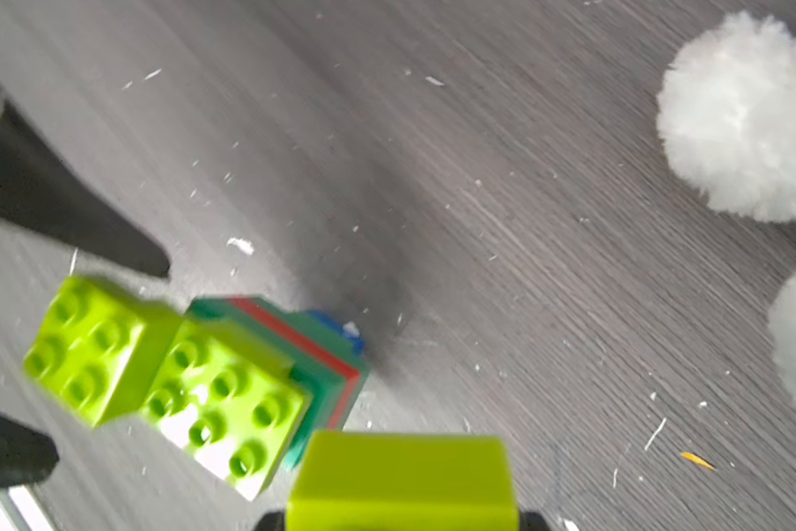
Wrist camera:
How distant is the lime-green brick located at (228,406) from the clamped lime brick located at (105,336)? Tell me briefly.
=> Close to 1.6 in.
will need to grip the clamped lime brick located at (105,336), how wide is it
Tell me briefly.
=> About 1.4 in across.
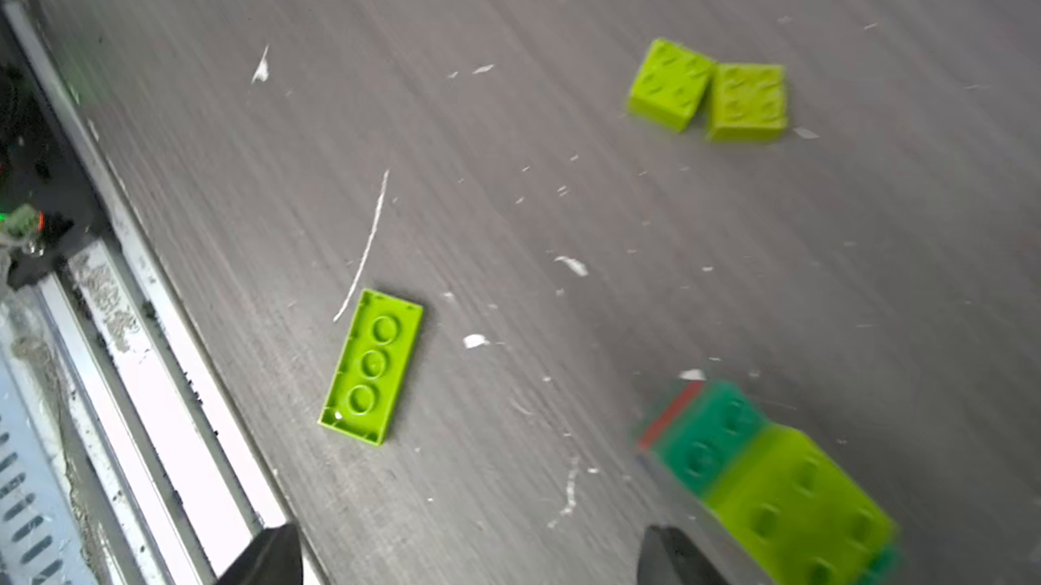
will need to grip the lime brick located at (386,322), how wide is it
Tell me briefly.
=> About 1.3 in across.
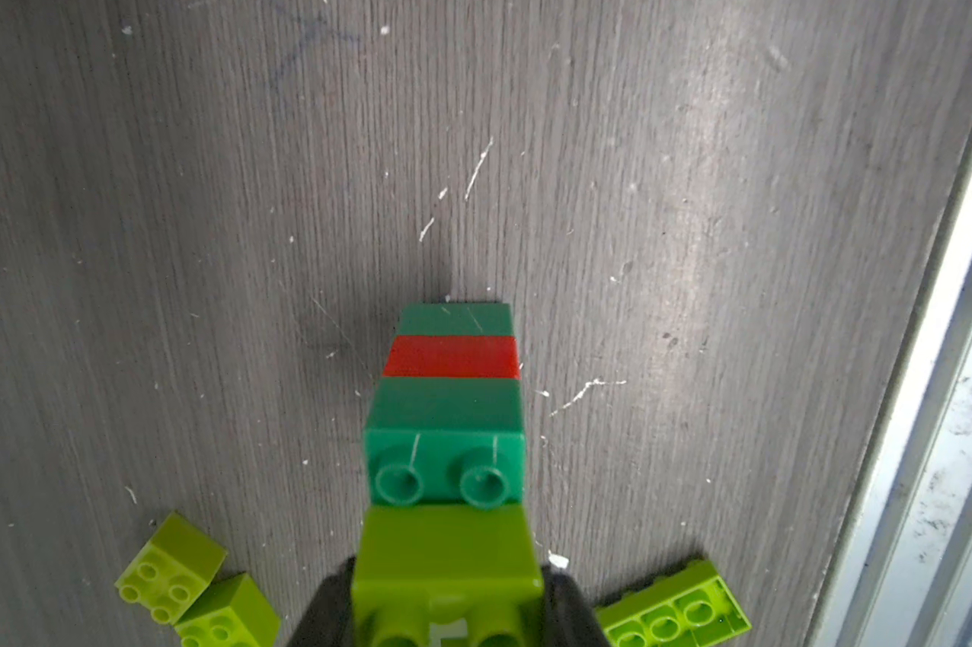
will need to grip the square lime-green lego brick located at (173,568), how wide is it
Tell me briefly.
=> About 1.2 in across.
